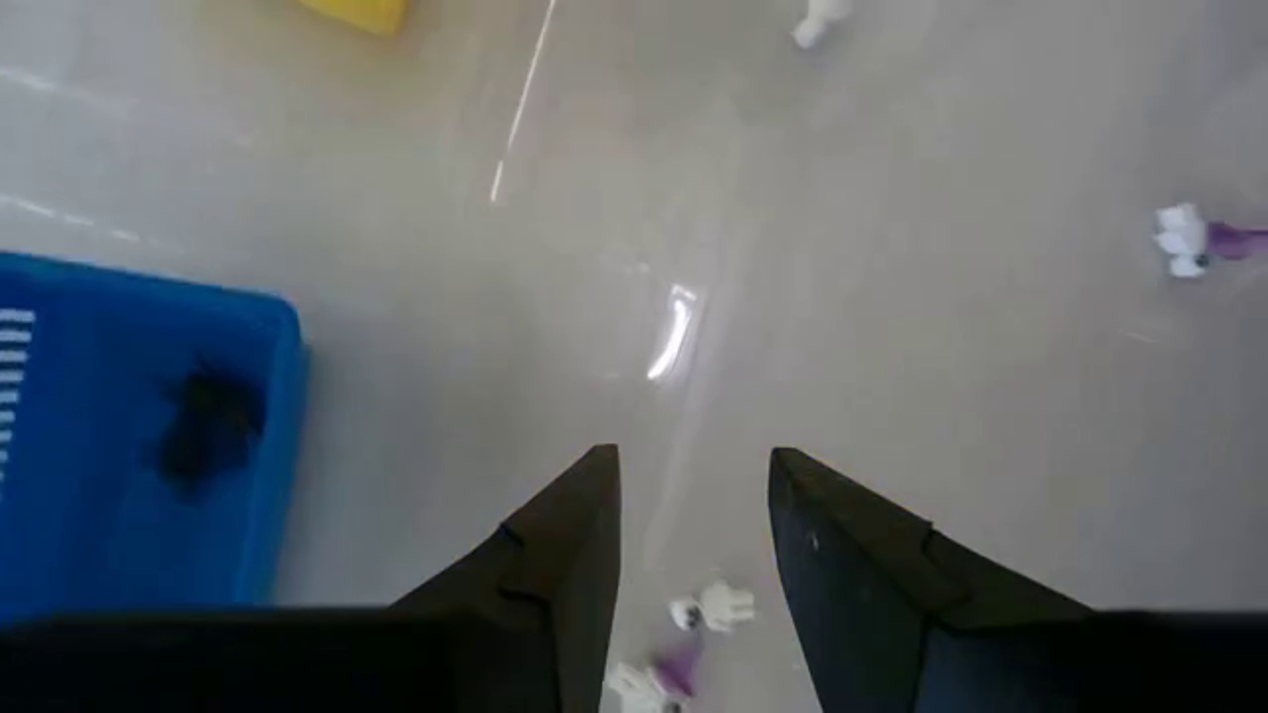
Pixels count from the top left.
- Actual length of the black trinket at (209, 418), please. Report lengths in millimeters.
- 49 millimeters
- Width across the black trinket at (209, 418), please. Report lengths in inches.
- 1.2 inches
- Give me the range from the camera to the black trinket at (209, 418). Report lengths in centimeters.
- 23.5 centimeters
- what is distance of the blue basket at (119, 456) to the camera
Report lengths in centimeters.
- 23.2 centimeters
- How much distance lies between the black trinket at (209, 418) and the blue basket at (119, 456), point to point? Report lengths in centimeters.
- 3.4 centimeters
